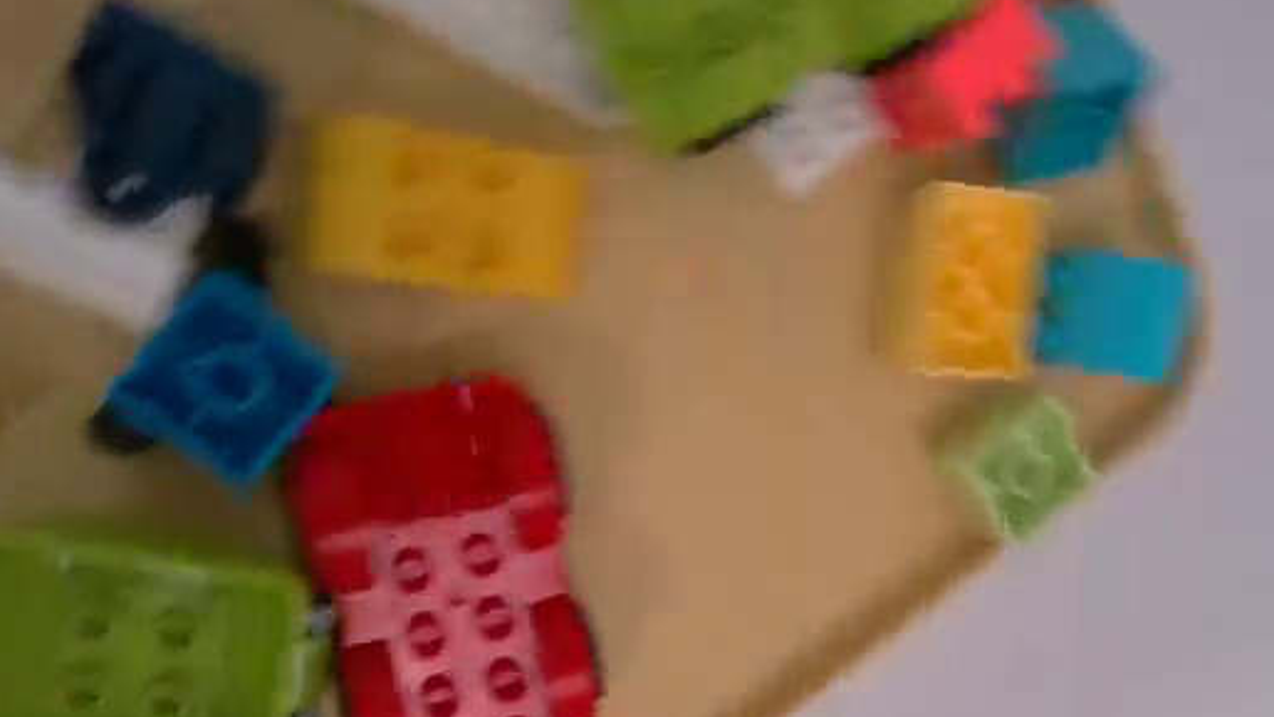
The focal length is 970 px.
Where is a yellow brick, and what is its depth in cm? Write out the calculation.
Position in the image: (444, 201)
Edges: (305, 190), (582, 229)
Size in pixels = sqrt((582 - 305)**2 + (229 - 190)**2) = 280 px
Real size ~ 6.0 cm
Distance = focal length * real size / size in pixels = 970 * 6.0 / 280 = 20.8 cm
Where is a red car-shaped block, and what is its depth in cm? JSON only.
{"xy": [456, 582], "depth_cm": 22.0}
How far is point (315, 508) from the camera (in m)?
0.209
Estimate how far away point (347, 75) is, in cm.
21.9
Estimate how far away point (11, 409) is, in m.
0.211
